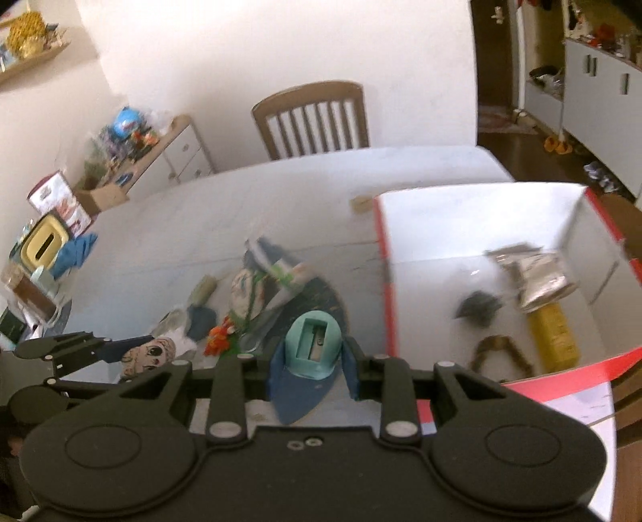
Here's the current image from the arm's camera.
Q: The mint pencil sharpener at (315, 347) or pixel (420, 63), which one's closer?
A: the mint pencil sharpener at (315, 347)
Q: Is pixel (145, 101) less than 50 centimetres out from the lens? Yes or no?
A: no
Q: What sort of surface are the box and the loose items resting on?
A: They are resting on a pale, marble-look table.
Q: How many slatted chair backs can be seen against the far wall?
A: Just one
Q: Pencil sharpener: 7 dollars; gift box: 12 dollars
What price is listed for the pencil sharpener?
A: The pencil sharpener is listed at 7 dollars.
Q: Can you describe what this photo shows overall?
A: A black gripper reaches over a pale dining table in a home, with a small teal item between its jaws. Assorted small things are piled on the table, and a white box with red edges holds a few more. Behind the table are a wooden chair, a low cabinet and a hallway.
